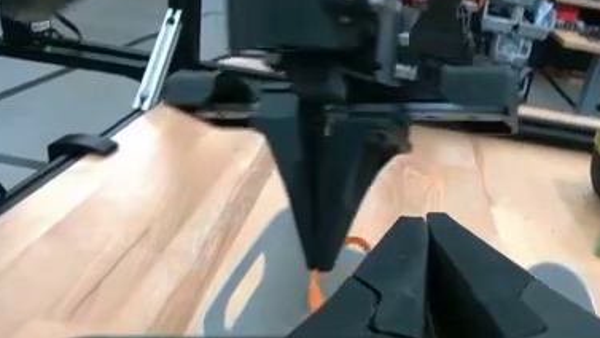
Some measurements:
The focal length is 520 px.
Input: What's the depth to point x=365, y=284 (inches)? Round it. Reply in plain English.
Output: Seen from the camera, point x=365, y=284 lies at a depth of 3 inches.
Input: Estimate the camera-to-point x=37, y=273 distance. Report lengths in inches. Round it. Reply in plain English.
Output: Relative to the camera, point x=37, y=273 sits at a depth of 15 inches.
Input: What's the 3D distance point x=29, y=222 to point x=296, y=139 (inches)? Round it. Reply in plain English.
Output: Point x=296, y=139 lies at a distance from point x=29, y=222 of about 11 inches.
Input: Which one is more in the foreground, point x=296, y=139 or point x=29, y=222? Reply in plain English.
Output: Depth-wise, of point x=296, y=139 and point x=29, y=222, the nearer is point x=296, y=139.
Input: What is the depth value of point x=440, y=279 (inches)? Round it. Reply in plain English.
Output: Relative to the camera, point x=440, y=279 sits at a depth of 3 inches.
